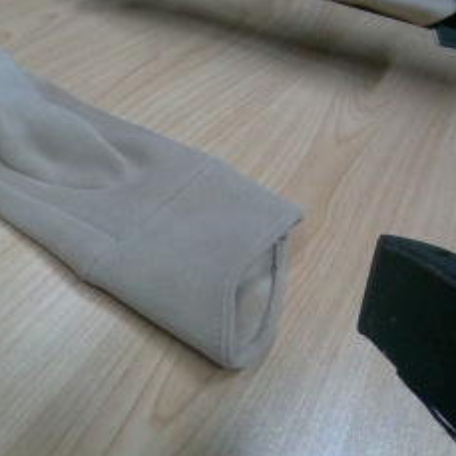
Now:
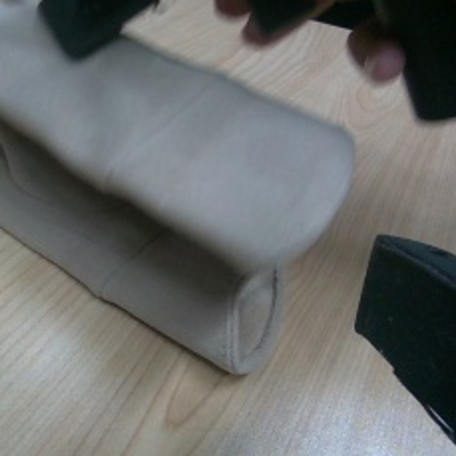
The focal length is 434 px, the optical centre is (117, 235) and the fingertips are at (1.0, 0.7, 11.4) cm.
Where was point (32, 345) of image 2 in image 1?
[10, 331]
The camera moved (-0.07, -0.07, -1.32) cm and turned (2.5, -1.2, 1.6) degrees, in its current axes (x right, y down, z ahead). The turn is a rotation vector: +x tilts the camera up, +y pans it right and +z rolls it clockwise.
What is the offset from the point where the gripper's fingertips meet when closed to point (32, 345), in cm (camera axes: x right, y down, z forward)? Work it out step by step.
Same point in image 1: (10, 331)
Lens distortion: small
With the camera's turn undone = (10, 331) rotated by (-2.5, 1.2, -1.6) degrees = (21, 353)
Parallax in x = 21 - 32 = -11 px
Pixels from centre = 21 - 117 = -96 px
Depth = (focal length × move right - pixels from centre × move ahead) / parallax = (434 × (-0.07) - (-96) × (-1.32)) / (-11) = (-30.38 - 126.72) / (-11) = -157.1 / (-11) = 14.3 cm
Right of the camera = (x - centre x) × depth / focal length = (32 - 117) × 14.3 / 434 = -2.8 cm
Down from the camera = (y - centre y) × depth / focal length = (345 - 235) × 14.3 / 434 = 3.6 cm
From the fingertips = (right, down, depth) - fingertips = (-2.8, 3.6, 14.3) - (1.0, 0.7, 11.4) = (-3.8, 2.9, 2.9) cm
Between the fingers? no
